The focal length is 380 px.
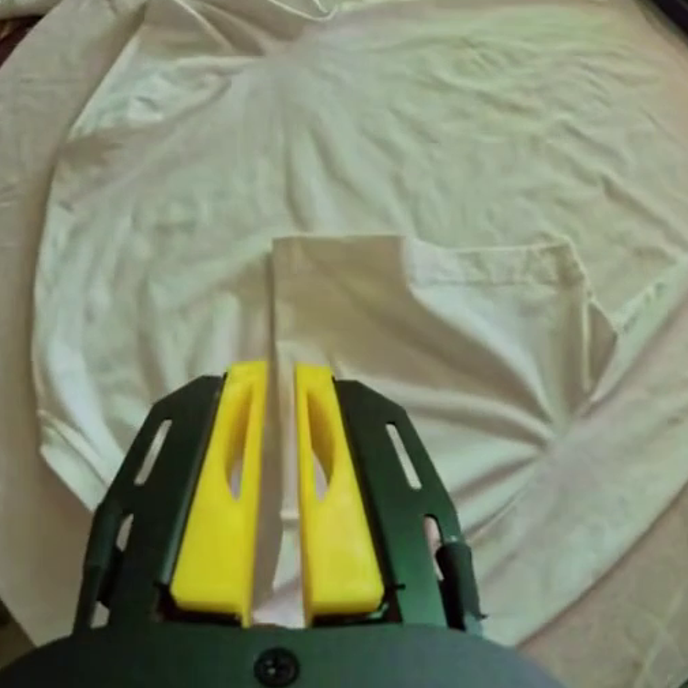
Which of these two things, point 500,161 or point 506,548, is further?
point 500,161

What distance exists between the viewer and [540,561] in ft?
0.664

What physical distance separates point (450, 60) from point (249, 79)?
0.164 m

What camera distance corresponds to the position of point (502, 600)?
19.5 cm

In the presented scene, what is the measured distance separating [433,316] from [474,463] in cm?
8.7

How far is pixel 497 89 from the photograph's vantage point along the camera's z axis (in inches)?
10.54

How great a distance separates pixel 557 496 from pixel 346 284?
18.5cm

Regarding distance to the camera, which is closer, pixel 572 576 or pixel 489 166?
pixel 572 576

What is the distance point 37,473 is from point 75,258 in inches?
5.58

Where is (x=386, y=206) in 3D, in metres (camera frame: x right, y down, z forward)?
(0.028, -0.085, 0.232)

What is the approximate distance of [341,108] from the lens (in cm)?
24.4

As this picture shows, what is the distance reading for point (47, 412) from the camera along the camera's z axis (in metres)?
0.177

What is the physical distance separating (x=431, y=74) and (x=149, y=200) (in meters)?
0.234

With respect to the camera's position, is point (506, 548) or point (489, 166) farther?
point (489, 166)

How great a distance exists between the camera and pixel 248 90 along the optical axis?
0.240 m

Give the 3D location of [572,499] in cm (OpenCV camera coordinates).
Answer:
(15.0, 9.5, 21.2)

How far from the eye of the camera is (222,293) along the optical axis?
21.0cm

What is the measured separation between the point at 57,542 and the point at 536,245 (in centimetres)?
36.5

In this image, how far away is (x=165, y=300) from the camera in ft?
0.674

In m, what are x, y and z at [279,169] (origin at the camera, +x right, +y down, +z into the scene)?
(-0.038, -0.112, 0.229)

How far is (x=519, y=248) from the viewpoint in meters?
0.239
